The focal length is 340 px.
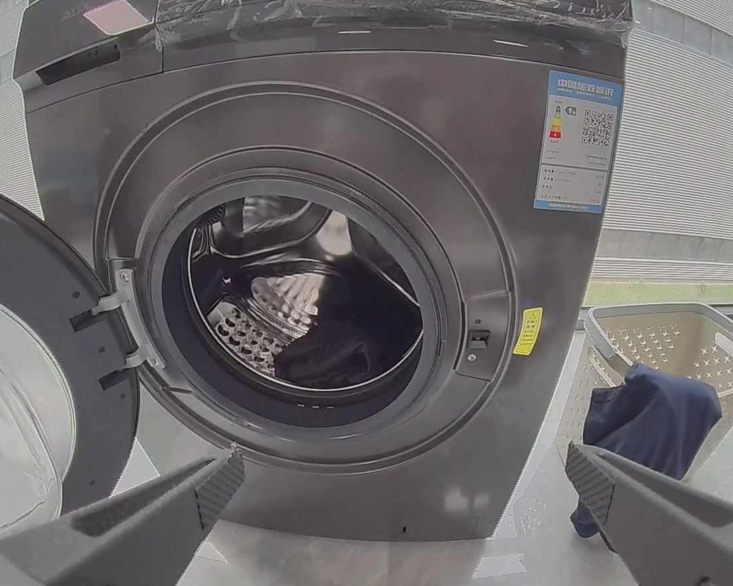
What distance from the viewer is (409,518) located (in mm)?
486

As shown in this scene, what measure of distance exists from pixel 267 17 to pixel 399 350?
1.265 feet

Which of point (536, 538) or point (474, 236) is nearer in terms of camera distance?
point (474, 236)

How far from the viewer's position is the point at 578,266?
273 millimetres

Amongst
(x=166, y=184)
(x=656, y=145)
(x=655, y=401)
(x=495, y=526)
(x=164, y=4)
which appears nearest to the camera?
(x=164, y=4)

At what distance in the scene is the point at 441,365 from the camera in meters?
0.344

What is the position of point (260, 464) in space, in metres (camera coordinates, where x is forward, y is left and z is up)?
(0.445, 0.149, -0.238)

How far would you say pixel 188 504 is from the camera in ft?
0.244

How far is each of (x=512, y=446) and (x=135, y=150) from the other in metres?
0.520

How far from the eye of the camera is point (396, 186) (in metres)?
0.267

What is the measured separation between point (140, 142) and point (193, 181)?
63 mm

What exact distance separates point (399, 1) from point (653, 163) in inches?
48.17

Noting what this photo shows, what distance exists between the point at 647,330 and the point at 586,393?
233mm

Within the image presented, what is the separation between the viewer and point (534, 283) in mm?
285

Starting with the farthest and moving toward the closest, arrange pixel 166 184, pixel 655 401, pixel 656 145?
1. pixel 656 145
2. pixel 655 401
3. pixel 166 184

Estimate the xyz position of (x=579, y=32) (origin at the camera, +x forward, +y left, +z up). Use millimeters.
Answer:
(181, -152, 191)

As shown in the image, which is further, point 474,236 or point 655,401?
point 655,401

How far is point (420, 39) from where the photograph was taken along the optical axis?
20.5cm

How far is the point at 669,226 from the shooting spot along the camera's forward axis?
98.6 centimetres

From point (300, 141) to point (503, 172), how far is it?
16.2 cm

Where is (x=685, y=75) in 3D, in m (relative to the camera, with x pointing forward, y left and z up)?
(0.738, -1.074, 0.741)

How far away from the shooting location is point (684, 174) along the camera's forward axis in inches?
35.13
